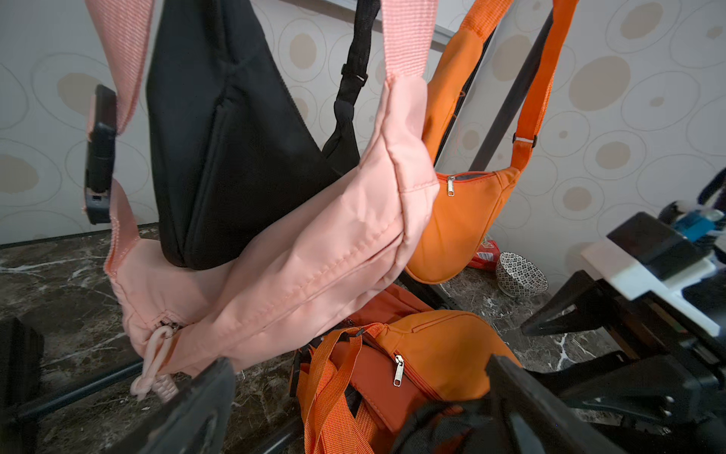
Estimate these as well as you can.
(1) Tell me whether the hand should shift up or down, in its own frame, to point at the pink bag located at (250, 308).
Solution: down
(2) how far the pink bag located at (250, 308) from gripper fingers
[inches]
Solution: 4.1 in
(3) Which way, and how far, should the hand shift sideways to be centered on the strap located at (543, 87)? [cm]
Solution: 22.5 cm to the right
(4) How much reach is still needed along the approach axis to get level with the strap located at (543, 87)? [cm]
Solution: 28.7 cm
